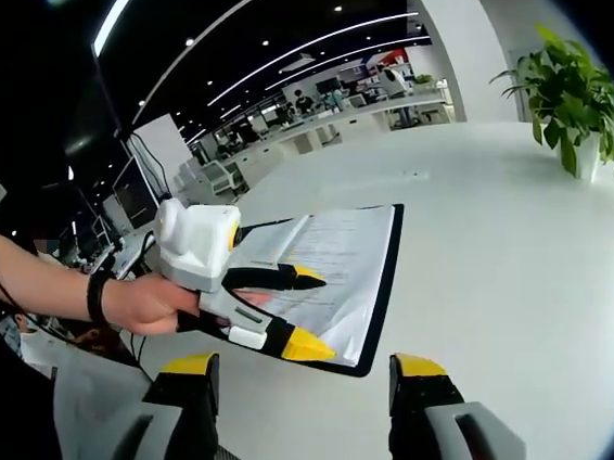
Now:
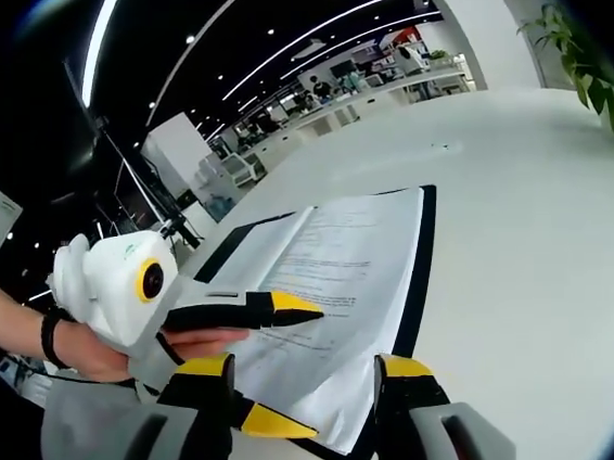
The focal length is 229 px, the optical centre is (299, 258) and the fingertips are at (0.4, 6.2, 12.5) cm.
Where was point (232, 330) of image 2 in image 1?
[262, 293]
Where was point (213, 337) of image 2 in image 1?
[249, 298]
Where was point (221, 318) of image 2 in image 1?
[262, 281]
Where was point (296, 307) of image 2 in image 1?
[310, 275]
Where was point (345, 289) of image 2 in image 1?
[340, 269]
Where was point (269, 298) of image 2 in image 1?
[292, 268]
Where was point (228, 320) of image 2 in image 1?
[264, 282]
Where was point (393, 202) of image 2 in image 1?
[371, 215]
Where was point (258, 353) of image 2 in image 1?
[280, 311]
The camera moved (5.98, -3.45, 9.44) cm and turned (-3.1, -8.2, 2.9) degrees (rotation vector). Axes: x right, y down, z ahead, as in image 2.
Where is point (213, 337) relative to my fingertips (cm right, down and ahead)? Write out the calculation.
Match in image 1: (249, 298)
Lens distortion: too large to triangulate
Estimated depth ≈ 19.2 cm
Right of the camera ≈ -8.0 cm
Down from the camera ≈ 7.3 cm
From the fingertips = (right, down, depth) - fingertips = (-8.0, 7.3, 19.2) - (0.4, 6.2, 12.5) = (-8.4, 1.1, 6.7) cm
Between the fingers? no
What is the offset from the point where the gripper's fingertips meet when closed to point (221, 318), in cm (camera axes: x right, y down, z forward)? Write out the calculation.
Match in image 1: (262, 281)
Lens distortion: small
With the camera's turn undone = (262, 281) rotated by (3.1, 8.2, -2.9) degrees = (296, 269)
Shift in x = 296 - 221 = 75 px
Pixels from centre = 296 - 299 = -3 px
Depth = (focal length · move right - pixels from centre · move ahead) / shift = (229 · 5.98 - (-3) · 9.44) / 75 = (1369.42 - (-28.32)) / 75 = 1397.74 / 75 = 18.6 cm
Right of the camera ≈ -6.8 cm
Down from the camera ≈ 5.2 cm
From the fingertips = (right, down, depth) - fingertips = (-6.8, 5.2, 18.6) - (0.4, 6.2, 12.5) = (-7.2, -1.0, 6.1) cm
Between the fingers? no
